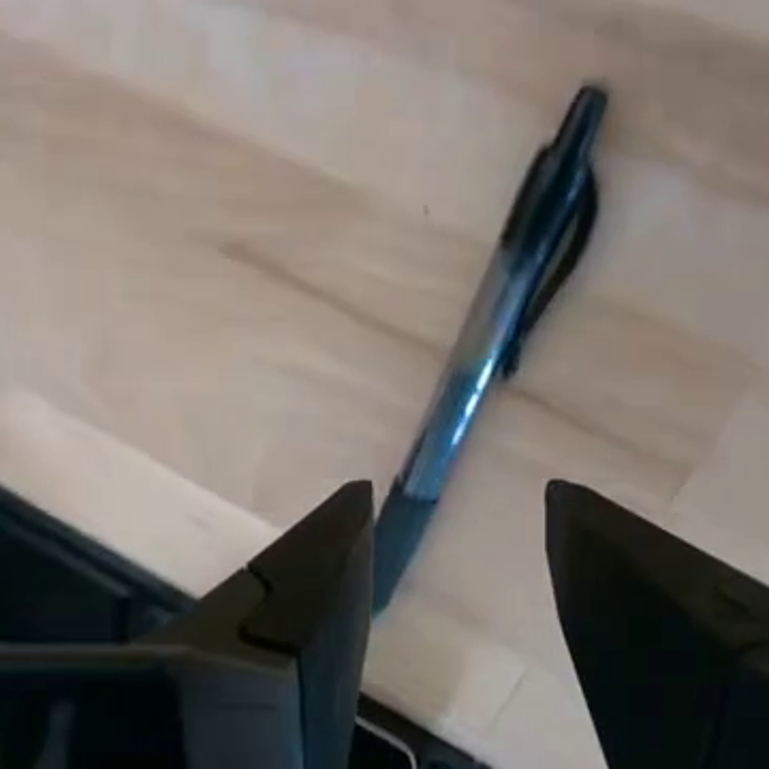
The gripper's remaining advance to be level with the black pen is 3 centimetres.
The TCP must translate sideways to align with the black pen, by 1 centimetre to the right.
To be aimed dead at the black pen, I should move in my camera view up.
